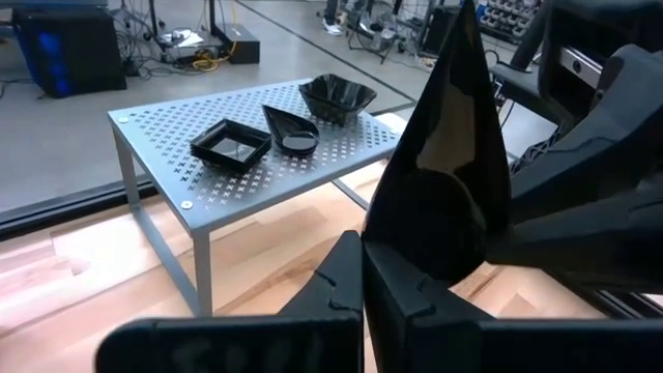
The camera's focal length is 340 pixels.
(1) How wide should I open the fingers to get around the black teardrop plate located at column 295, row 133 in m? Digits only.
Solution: 0.063
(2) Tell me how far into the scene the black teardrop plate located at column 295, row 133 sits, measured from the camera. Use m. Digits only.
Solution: 0.411
